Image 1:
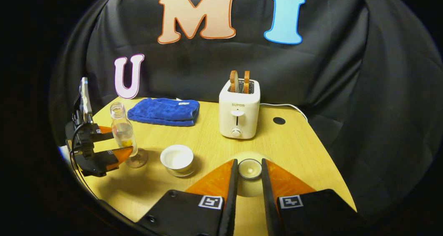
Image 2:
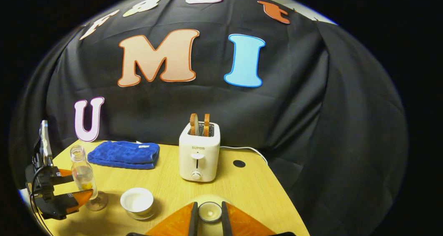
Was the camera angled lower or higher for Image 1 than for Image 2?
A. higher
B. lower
B.
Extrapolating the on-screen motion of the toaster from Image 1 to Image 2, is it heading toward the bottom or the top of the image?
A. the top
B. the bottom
B.
